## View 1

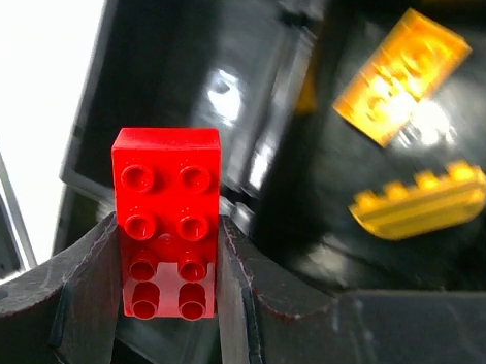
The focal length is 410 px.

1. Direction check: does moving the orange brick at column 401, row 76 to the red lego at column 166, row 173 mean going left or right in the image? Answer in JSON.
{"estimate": "left"}
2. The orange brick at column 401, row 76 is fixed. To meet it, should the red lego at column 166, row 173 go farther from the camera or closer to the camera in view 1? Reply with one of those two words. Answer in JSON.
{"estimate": "farther"}
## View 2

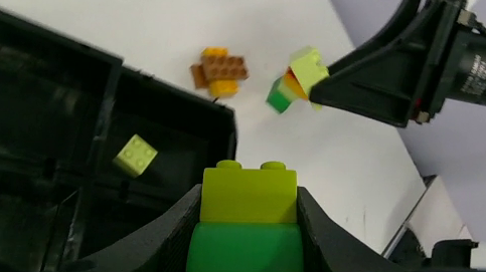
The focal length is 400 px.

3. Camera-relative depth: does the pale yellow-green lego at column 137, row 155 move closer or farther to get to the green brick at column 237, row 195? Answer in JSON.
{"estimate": "closer"}
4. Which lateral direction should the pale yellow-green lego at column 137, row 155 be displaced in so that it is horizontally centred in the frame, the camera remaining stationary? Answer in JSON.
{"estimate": "right"}
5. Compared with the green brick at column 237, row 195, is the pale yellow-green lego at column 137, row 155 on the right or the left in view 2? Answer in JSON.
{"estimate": "left"}
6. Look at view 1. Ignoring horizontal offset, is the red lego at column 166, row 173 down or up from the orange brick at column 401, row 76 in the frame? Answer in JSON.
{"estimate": "down"}
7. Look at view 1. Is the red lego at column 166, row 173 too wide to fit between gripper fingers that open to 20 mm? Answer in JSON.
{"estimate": true}
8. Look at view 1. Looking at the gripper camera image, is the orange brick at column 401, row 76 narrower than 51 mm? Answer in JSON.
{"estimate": true}
